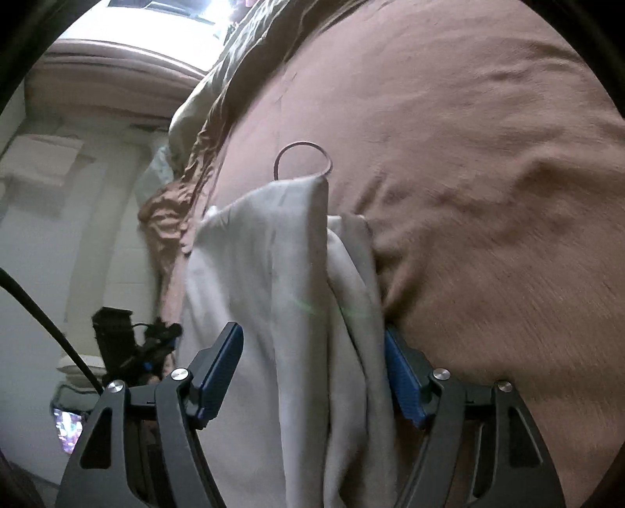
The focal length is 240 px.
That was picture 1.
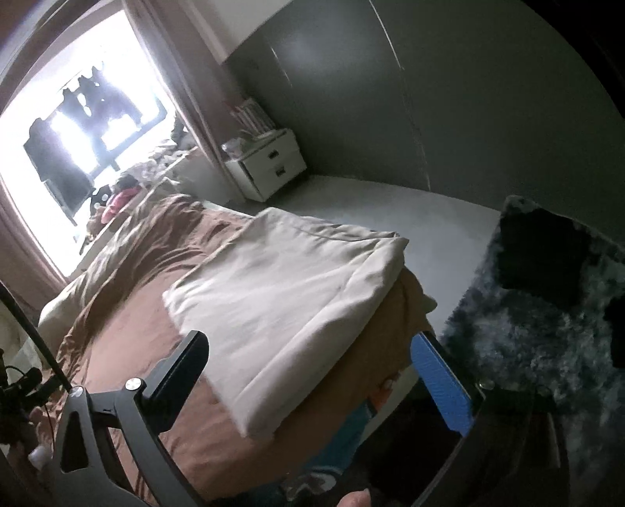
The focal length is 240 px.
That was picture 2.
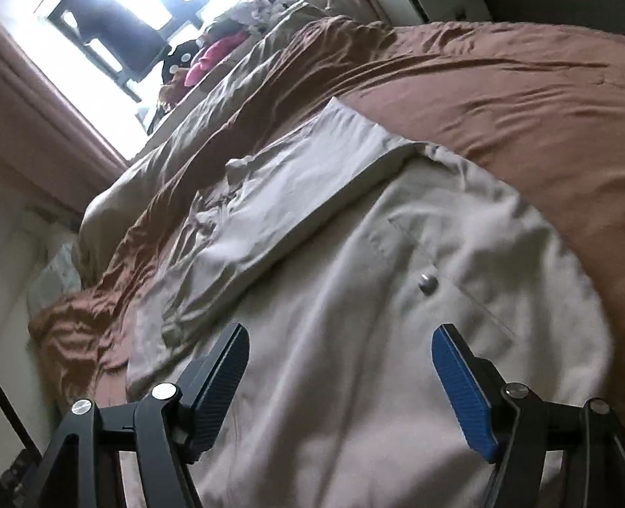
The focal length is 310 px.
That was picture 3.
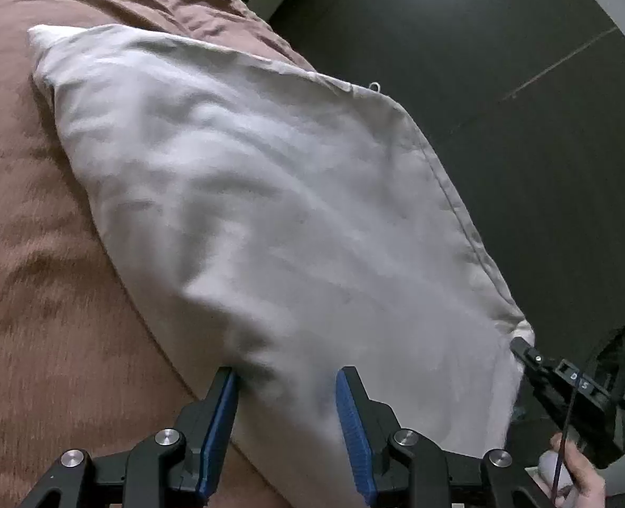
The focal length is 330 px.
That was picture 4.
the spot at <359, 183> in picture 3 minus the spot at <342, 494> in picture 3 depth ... 0.184 metres.
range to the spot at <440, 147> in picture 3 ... 0.312 metres.
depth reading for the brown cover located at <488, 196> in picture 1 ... 0.099 metres.
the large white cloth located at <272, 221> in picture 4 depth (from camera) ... 0.140 metres.
